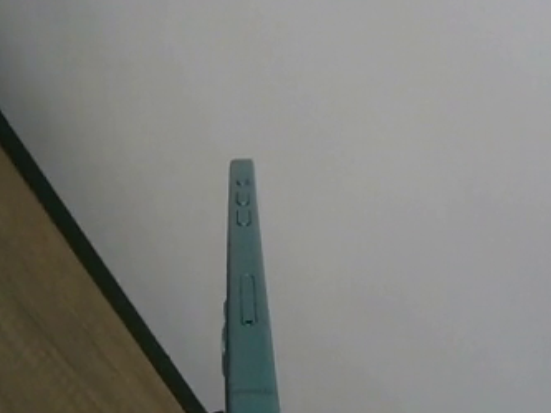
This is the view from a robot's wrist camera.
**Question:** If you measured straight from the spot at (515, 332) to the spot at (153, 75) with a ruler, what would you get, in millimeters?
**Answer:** Looks like 321 millimeters.

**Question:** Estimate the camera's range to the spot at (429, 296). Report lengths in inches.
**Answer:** It's roughly 18.4 inches from the lens.

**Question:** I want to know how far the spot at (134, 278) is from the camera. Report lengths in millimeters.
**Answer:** About 546 millimeters from the camera.

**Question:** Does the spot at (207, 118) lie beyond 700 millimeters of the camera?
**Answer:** nope

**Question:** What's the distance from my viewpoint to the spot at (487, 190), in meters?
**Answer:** The spot at (487, 190) sits about 0.431 meters away.

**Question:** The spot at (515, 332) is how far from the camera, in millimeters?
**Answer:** The camera is 458 millimeters from the spot at (515, 332).

